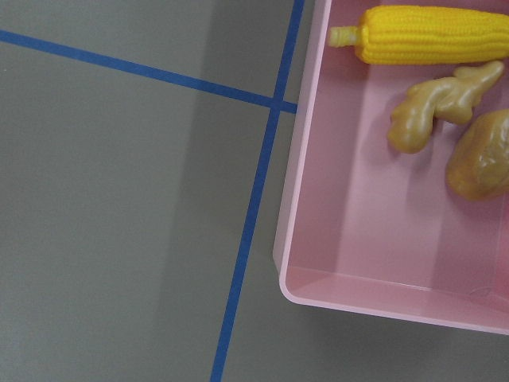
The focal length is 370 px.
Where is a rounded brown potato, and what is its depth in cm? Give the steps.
Position in the image: (481, 155)
Edge pixels: (477, 118), (477, 200)
Apparent size = 200 − 118 = 82 px
Actual size ≈ 7.7 cm
Distance from the camera = focal length × actual size / apparent size = 370 × 7.7 / 82 = 34.7 cm
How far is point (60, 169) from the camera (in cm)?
32.8
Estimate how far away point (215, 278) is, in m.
0.338
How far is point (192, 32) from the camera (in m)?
0.345
